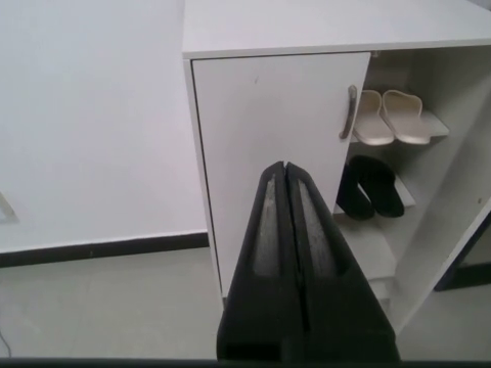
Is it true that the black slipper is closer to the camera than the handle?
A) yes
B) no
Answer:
B
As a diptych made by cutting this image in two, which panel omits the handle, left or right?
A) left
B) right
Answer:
A
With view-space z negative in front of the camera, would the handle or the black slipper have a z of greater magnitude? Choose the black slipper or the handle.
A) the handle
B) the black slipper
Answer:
B
